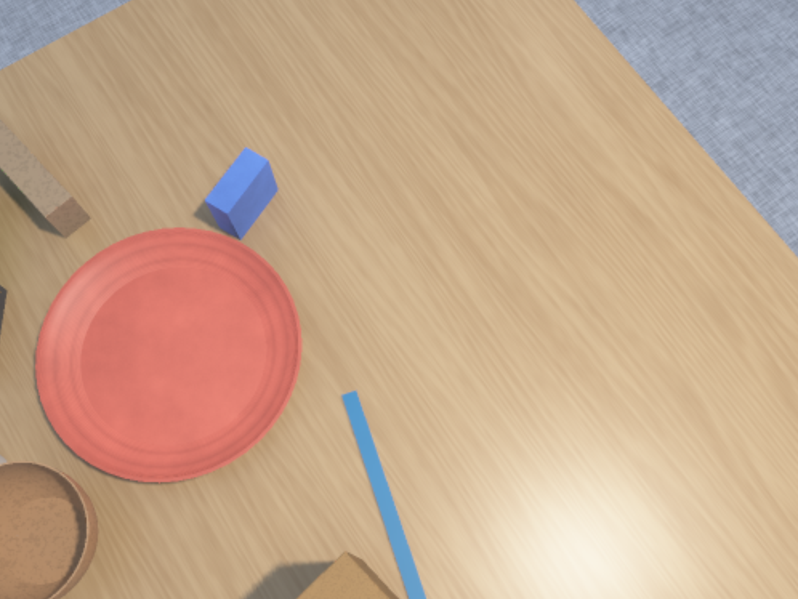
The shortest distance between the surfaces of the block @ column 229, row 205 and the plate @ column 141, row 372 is 0.7 cm.
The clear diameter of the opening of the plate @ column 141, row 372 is 23.2 cm.
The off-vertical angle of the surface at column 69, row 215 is 0°.
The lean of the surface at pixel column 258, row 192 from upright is 0°.
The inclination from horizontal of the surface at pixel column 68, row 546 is 0°.
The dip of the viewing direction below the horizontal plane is 70°.
